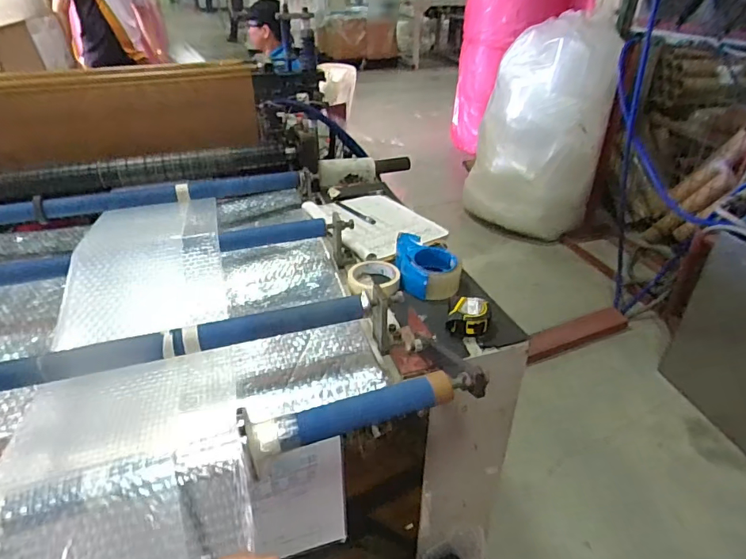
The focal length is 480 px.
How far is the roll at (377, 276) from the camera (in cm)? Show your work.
Opposite edges: (346, 276), (400, 279)
Physical size ≈ 10.0 cm
Apparent size = √((400 − 346)² + (279 − 276)²) = 54 px
Depth = focal length × physical size ÷ apparent size = 480 × 10.0 ÷ 54 = 88.9 cm
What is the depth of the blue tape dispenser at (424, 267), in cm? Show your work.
Opposite edges: (417, 236), (418, 299)
Physical size ≈ 11.7 cm
Apparent size = √((418 − 417)² + (299 − 236)²) = 63 px
Depth = focal length × physical size ÷ apparent size = 480 × 11.7 ÷ 63 = 89.1 cm
